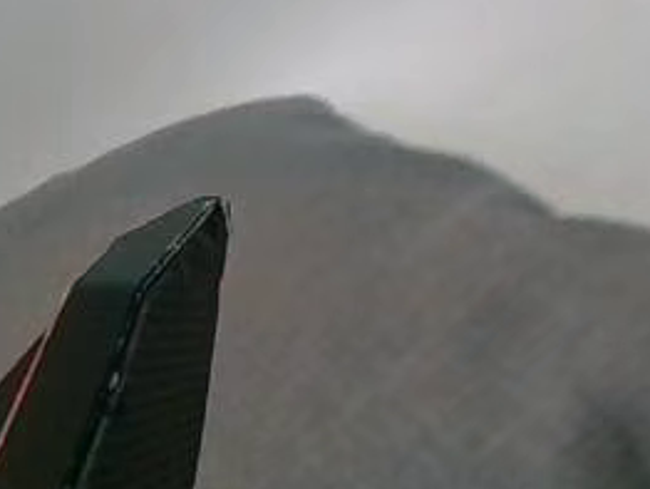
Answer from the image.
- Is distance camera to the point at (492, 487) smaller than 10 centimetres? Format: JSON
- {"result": false}
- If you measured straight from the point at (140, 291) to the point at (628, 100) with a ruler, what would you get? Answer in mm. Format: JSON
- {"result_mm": 387}
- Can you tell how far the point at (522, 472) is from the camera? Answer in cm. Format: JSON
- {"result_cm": 22.8}
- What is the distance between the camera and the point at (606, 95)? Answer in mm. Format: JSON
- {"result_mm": 449}
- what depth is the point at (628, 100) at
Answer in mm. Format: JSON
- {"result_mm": 440}
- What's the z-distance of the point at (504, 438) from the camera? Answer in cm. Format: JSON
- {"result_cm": 23.5}
